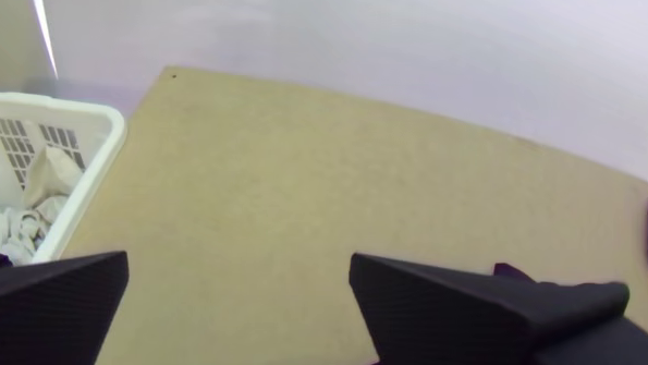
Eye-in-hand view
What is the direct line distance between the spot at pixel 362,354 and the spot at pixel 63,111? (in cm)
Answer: Roughly 48.7 centimetres
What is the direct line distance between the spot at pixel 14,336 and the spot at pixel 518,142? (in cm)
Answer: Roughly 64.2 centimetres
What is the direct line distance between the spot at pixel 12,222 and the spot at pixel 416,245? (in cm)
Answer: Roughly 64.2 centimetres
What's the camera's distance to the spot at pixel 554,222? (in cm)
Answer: Roughly 46.0 centimetres
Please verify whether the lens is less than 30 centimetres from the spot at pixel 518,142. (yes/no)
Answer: No
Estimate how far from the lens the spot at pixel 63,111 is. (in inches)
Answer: Roughly 16.9 inches
